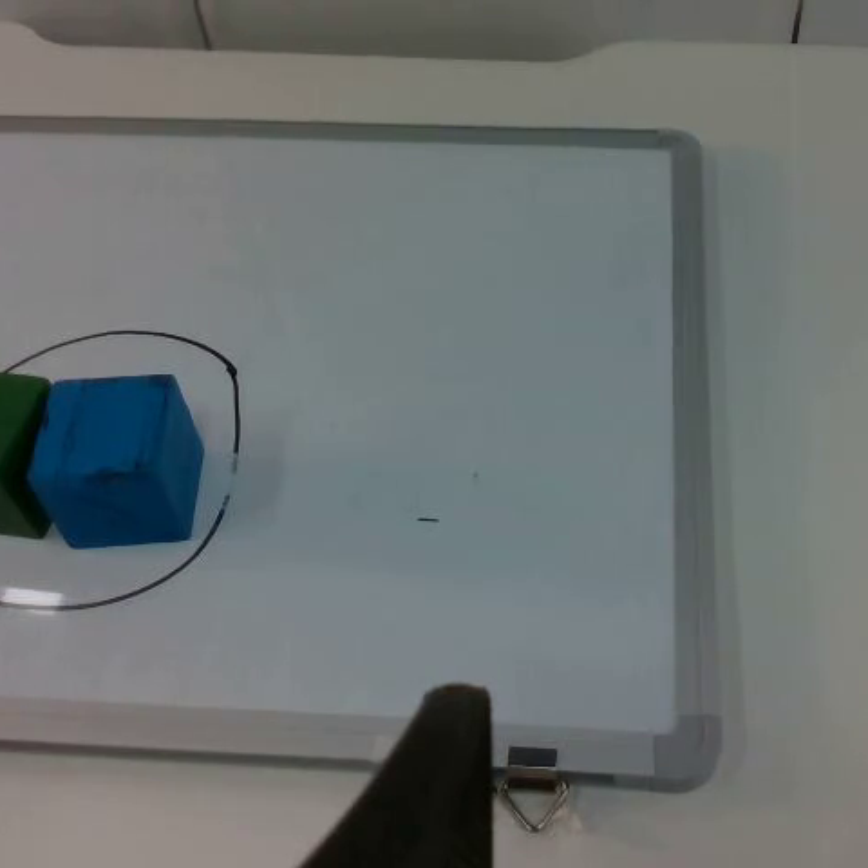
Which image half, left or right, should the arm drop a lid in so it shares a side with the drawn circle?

left

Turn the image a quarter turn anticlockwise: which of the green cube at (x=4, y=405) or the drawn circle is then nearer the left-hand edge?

the green cube

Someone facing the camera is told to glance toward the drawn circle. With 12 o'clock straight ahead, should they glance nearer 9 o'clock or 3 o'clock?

3 o'clock

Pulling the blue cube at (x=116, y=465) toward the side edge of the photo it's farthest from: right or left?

right

